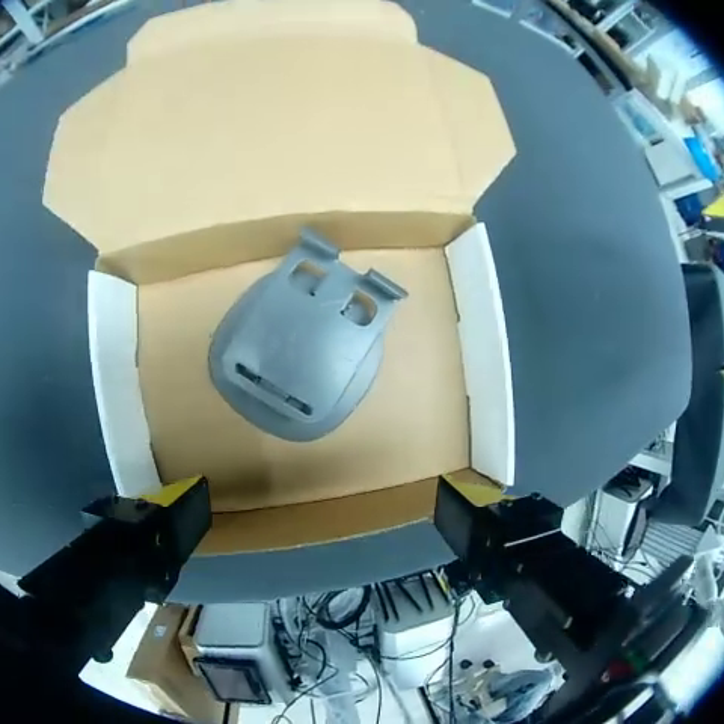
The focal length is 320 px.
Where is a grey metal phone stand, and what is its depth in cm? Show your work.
Pixel: (296, 353)
Opposite edges: (253, 422), (349, 267)
Size in the image = √((349 − 253)² + (422 − 267)²) = 182 px
True size ≈ 9.8 cm
Depth = focal length × true size / size in the image = 320 × 9.8 / 182 = 17.2 cm
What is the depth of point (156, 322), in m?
0.166
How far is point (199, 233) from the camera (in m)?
0.130
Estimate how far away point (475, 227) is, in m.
0.148
